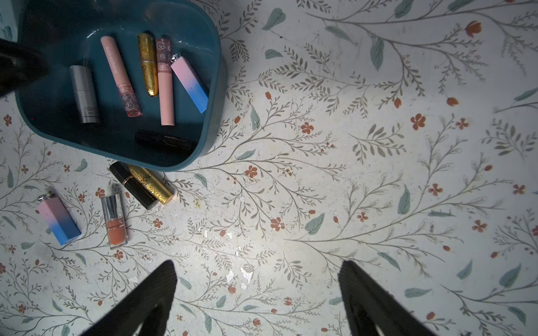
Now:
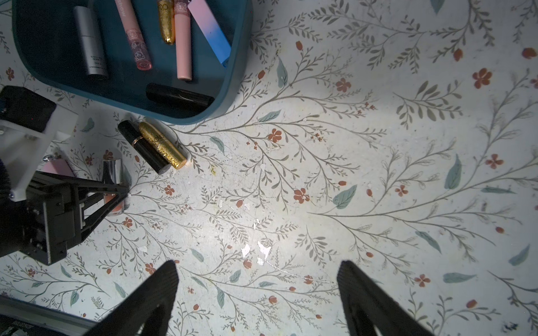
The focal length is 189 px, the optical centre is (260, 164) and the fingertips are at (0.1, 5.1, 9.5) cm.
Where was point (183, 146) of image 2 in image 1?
[170, 182]
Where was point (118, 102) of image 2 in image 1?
[108, 153]
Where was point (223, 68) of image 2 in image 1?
[202, 115]
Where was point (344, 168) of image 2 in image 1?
[313, 198]
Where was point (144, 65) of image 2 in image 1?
[134, 113]
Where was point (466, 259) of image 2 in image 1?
[421, 275]
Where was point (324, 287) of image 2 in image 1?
[302, 308]
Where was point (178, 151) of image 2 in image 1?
[165, 187]
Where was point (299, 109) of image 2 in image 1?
[271, 148]
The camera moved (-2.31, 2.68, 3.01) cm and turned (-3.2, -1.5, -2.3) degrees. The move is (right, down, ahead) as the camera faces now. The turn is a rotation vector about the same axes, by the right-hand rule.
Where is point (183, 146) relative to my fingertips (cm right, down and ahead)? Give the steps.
Same point in image 1: (170, 182)
Lens distortion: small, but non-square pixels can throw off triangulation
Depth ≈ 25.2 cm
Right of the camera = (x - centre x) * depth / focal length = (183 - 260) * 25.2 / 189 = -10.3 cm
Down from the camera = (y - centre y) * depth / focal length = (146 - 164) * 25.2 / 189 = -2.4 cm
From the fingertips = (right, down, depth) - fingertips = (-10.3, -2.4, 25.2) - (0.1, 5.1, 9.5) = (-10.4, -7.5, 15.7) cm
Would closing now pinch that exact spot? no
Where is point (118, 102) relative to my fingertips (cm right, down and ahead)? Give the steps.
Same point in image 1: (108, 153)
Lens distortion: small, but non-square pixels can throw off triangulation
Depth ≈ 18.6 cm
Right of the camera ≈ -14.0 cm
Down from the camera ≈ -5.7 cm
From the fingertips = (right, down, depth) - fingertips = (-14.0, -5.7, 18.6) - (0.1, 5.1, 9.5) = (-14.1, -10.8, 9.1) cm
Would closing now pinch that exact spot? no
